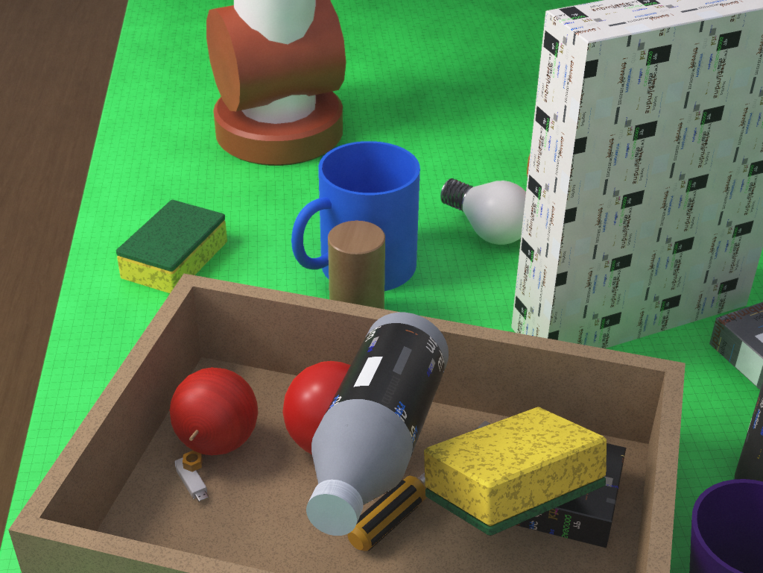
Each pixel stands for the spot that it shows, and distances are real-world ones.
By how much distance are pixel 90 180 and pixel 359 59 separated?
1.247 feet

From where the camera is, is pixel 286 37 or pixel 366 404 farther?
pixel 286 37

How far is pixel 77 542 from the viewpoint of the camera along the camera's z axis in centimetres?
63.7

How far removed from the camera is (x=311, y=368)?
76.7 centimetres

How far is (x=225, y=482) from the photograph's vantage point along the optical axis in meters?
0.770

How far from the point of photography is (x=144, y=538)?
73.0 centimetres

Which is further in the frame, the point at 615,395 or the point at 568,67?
the point at 615,395

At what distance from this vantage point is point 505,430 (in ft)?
2.339

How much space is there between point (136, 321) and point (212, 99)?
1.272 ft

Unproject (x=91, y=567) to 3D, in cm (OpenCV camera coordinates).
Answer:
(-17.2, 16.6, 64.4)

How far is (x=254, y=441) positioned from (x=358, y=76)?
23.25 inches

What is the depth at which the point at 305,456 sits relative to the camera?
2.592ft

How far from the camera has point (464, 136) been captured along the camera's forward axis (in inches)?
45.69

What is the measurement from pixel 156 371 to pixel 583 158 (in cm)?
34.0

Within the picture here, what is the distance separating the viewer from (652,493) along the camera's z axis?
683 millimetres

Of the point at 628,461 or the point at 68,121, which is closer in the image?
the point at 628,461

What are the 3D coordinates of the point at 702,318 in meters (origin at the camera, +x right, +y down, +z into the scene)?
(0.271, 0.027, 0.921)

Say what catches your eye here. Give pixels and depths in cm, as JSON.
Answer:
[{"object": "plug", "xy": [192, 482], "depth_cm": 76.0}, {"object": "screwdriver", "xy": [390, 511], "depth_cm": 72.4}]
